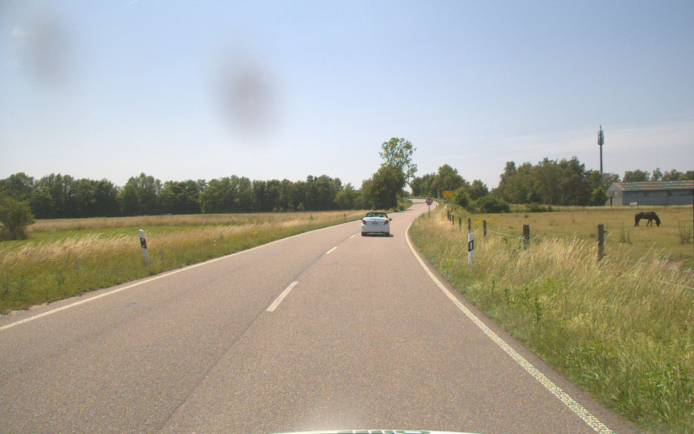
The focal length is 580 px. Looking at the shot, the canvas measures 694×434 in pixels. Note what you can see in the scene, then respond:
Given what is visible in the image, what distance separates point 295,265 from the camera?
16450mm

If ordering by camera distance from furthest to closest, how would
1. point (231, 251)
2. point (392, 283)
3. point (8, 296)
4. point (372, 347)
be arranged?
point (231, 251) → point (392, 283) → point (8, 296) → point (372, 347)

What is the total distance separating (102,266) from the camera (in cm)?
1299

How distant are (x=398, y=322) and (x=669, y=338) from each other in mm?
3405

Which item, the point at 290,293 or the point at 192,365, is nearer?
the point at 192,365

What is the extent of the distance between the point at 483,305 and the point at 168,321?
16.6 ft

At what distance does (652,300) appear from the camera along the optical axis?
26.2 feet

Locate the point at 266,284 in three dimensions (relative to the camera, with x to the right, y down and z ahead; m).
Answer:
(-1.82, 1.42, 12.30)

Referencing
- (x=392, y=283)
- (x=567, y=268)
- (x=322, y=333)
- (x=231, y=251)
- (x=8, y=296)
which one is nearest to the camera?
(x=322, y=333)

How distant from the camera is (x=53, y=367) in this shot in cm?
573

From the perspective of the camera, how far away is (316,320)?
835 cm

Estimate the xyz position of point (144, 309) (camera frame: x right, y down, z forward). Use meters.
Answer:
(-3.25, 1.43, 9.09)

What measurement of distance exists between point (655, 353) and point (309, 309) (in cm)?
525

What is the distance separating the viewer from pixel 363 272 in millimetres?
14940

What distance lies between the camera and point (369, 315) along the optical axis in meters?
8.88

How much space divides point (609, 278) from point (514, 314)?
2850mm

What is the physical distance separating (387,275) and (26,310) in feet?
25.7

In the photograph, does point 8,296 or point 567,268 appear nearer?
point 8,296

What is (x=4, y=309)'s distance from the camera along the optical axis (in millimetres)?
9202

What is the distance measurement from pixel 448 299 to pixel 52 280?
7.53 metres

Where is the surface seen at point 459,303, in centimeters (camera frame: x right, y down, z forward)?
(184, 148, 1009)

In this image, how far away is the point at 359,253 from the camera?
69.2 feet

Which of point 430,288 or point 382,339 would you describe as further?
point 430,288
